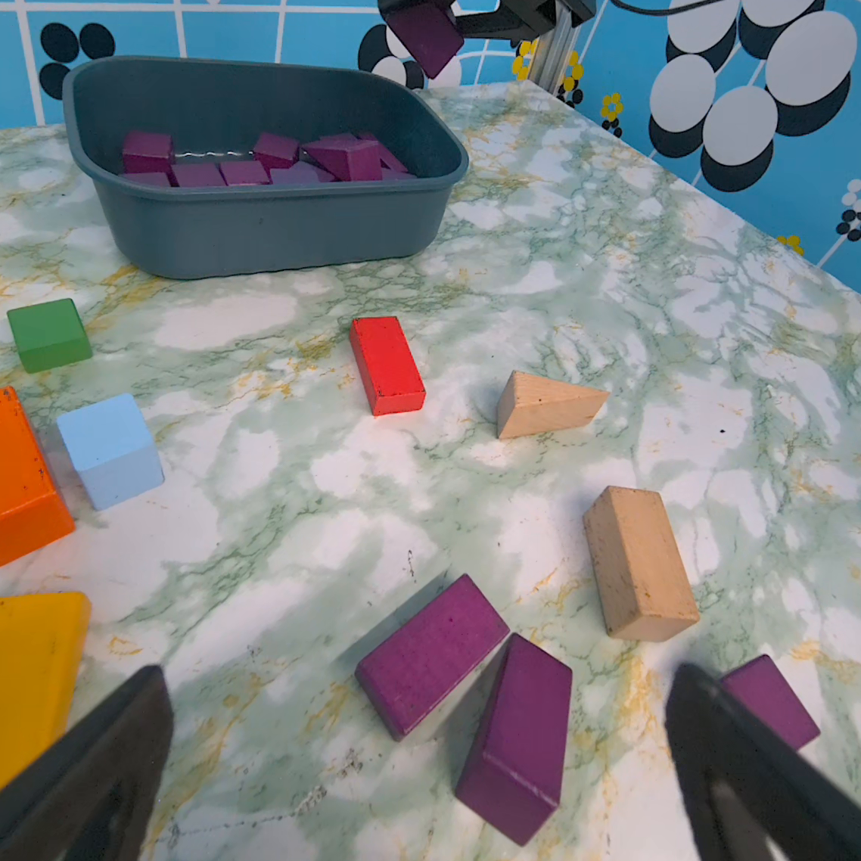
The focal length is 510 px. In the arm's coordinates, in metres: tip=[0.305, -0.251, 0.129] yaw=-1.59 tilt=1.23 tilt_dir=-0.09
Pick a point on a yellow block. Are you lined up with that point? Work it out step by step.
Yellow block: pixel (13, 704)
Going straight down, the gripper lands at: (341, 796)
Error right in the picture ≈ -0.109 m
Error up in the picture ≈ 0.018 m
Picture right, in the arm's axes = (cos(yaw), sin(yaw)) = (cos(-1.59), sin(-1.59)) = (-0.019, -1.000)
Picture up, in the arm's axes = (-sin(yaw), cos(yaw)) = (1.000, -0.019)
Move = error right * picture right + error up * picture up = -0.109 * (-0.019, -1.000) + 0.018 * (1.000, -0.019) = (0.020, 0.109) m
New position = tip + move = (0.305, -0.251) + (0.020, 0.109) = (0.325, -0.142) m
Length of the move = sqrt(0.020^2 + 0.109^2) = 0.111 m
Lined up (within 0.02 m)? 0.111 >= 0.02, so no
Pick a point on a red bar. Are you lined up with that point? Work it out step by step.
Red bar: pixel (377, 334)
Going straight down, the gripper lands at: (341, 796)
Error right in the picture ≈ -0.001 m
Error up in the picture ≈ 0.210 m
Picture right, in the arm's axes = (cos(yaw), sin(yaw)) = (cos(-1.59), sin(-1.59)) = (-0.019, -1.000)
Picture up, in the arm's axes = (-sin(yaw), cos(yaw)) = (1.000, -0.019)
Move = error right * picture right + error up * picture up = -0.001 * (-0.019, -1.000) + 0.210 * (1.000, -0.019) = (0.210, -0.003) m
New position = tip + move = (0.305, -0.251) + (0.210, -0.003) = (0.515, -0.254) m
Length of the move = sqrt(0.210^2 + (-0.003)^2) = 0.210 m
Lined up (within 0.02 m)? 0.210 >= 0.02, so no
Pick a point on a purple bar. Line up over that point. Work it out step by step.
Purple bar: pixel (432, 653)
Going straight down, the gripper lands at: (341, 796)
Error right in the picture ≈ 0.030 m
Error up in the picture ≈ 0.043 m
Picture right, in the arm's axes = (cos(yaw), sin(yaw)) = (cos(-1.59), sin(-1.59)) = (-0.019, -1.000)
Picture up, in the arm's axes = (-sin(yaw), cos(yaw)) = (1.000, -0.019)
Move = error right * picture right + error up * picture up = 0.030 * (-0.019, -1.000) + 0.043 * (1.000, -0.019) = (0.042, -0.031) m
New position = tip + move = (0.305, -0.251) + (0.042, -0.031) = (0.347, -0.282) m
Length of the move = sqrt(0.042^2 + (-0.031)^2) = 0.052 m
Lined up before the move (within 0.02 m)? 0.052 >= 0.02, so no
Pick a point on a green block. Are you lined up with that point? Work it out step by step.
Green block: pixel (48, 331)
Going straight down, the gripper lands at: (341, 796)
Error right in the picture ≈ -0.167 m
Error up in the picture ≈ 0.172 m
Picture right, in the arm's axes = (cos(yaw), sin(yaw)) = (cos(-1.59), sin(-1.59)) = (-0.019, -1.000)
Picture up, in the arm's axes = (-sin(yaw), cos(yaw)) = (1.000, -0.019)
Move = error right * picture right + error up * picture up = -0.167 * (-0.019, -1.000) + 0.172 * (1.000, -0.019) = (0.175, 0.164) m
New position = tip + move = (0.305, -0.251) + (0.175, 0.164) = (0.480, -0.087) m
Length of the move = sqrt(0.175^2 + 0.164^2) = 0.240 m
Lined up (within 0.02 m)? 0.240 >= 0.02, so no
